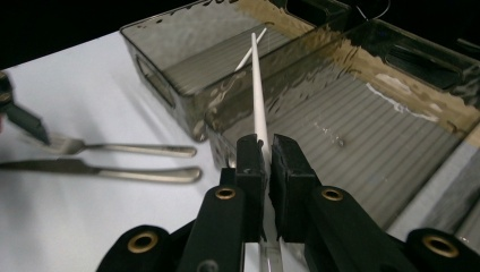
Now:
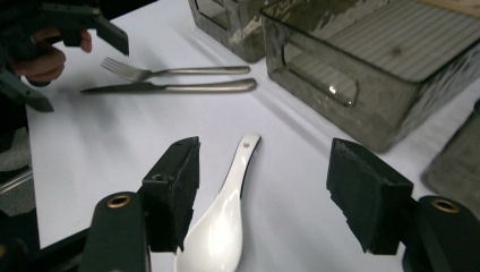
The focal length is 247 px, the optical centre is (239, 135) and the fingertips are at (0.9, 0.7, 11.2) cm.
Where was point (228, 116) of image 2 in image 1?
[168, 217]
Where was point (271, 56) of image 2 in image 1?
[215, 152]
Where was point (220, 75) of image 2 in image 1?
[163, 157]
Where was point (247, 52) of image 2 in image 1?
[193, 131]
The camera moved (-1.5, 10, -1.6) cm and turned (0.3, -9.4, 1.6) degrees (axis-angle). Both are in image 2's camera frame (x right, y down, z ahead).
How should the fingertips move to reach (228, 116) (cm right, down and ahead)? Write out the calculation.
Same point in image 1: (168, 217)
Lens distortion: small
Corrected for the turn = (168, 217) rotated by (-0.3, 9.4, -1.6) degrees = (212, 217)
Disparity in y = 217 − 116 = 101 px
Pixels from centre = 217 − 135 = 82 px
Depth = (focal length × move down − pixels from centre × move ahead) ÷ disparity = (247 × 10 − 82 × (-1.6)) ÷ 101 = (2470 − (-131.2)) ÷ 101 = 2601.2 ÷ 101 = 25.8 cm
Right of the camera = (x − centre x) × depth ÷ focal length = (228 − 239) × 25.8 ÷ 247 = -1.1 cm
Down from the camera = (y − centre y) × depth ÷ focal length = (116 − 135) × 25.8 ÷ 247 = -2.0 cm
From the fingertips = (right, down, depth) − fingertips = (-1.1, -2.0, 25.8) − (0.9, 0.7, 11.2) = (-2.0, -2.7, 14.6) cm
Between the fingers? no
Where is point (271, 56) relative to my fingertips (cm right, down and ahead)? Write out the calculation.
Same point in image 1: (215, 152)
Lens distortion: small
Corrected for the turn = (215, 152) rotated by (-0.3, 9.4, -1.6) degrees = (256, 153)
Disparity in y = 153 − 56 = 97 px
Pixels from centre = 153 − 135 = 18 px
Depth = (focal length × move down − pixels from centre × move ahead) ÷ disparity = (247 × 10 − 18 × (-1.6)) ÷ 97 = (2470 − (-28.8)) ÷ 97 = 2498.8 ÷ 97 = 25.8 cm
Right of the camera ≈ 3.3 cm
Down from the camera ≈ -8.4 cm
From the fingertips = (right, down, depth) − fingertips = (3.3, -8.4, 25.8) − (0.9, 0.7, 11.2) = (2.4, -9.1, 14.6) cm
Between the fingers? no
